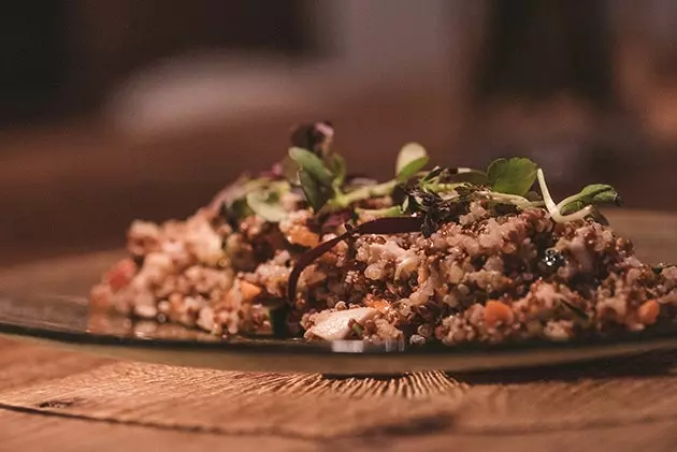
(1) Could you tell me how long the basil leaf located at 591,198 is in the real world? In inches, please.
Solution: approximately 0.7in
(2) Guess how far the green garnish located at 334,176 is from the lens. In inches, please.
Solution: approximately 21.9in
